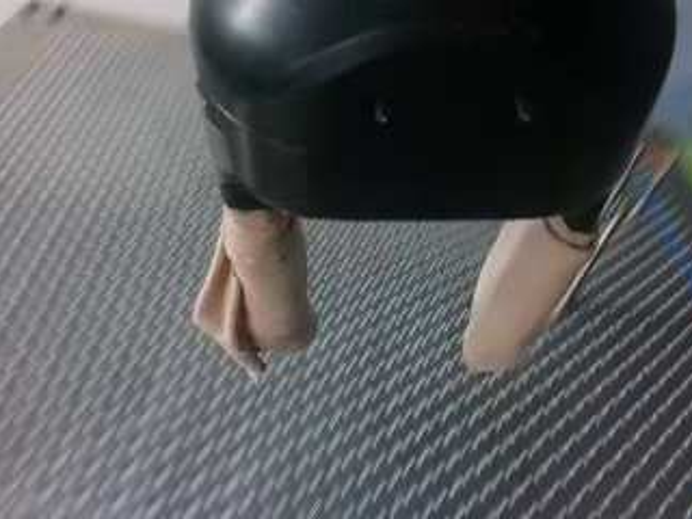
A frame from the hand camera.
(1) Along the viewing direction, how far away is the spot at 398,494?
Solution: 392 mm
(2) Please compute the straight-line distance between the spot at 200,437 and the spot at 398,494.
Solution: 125 mm
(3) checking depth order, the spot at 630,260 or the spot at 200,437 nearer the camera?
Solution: The spot at 200,437
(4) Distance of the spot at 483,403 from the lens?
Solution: 473 mm
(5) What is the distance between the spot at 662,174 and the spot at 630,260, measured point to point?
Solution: 212 mm
